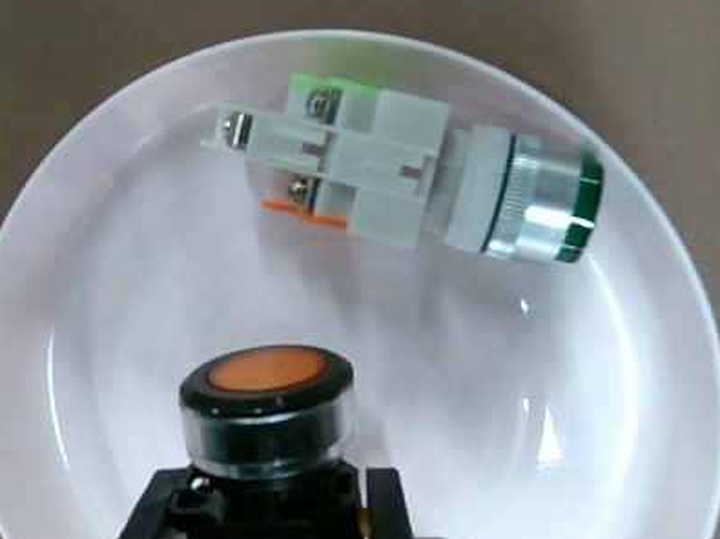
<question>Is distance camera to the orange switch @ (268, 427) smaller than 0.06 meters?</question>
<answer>no</answer>
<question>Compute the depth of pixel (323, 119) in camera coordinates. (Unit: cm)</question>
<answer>14.2</answer>
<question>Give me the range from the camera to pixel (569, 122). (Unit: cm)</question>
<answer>15.0</answer>
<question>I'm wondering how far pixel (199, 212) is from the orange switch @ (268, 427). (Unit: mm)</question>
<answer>74</answer>
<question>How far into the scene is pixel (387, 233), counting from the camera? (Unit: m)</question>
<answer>0.142</answer>
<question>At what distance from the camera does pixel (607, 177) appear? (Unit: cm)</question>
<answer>15.3</answer>
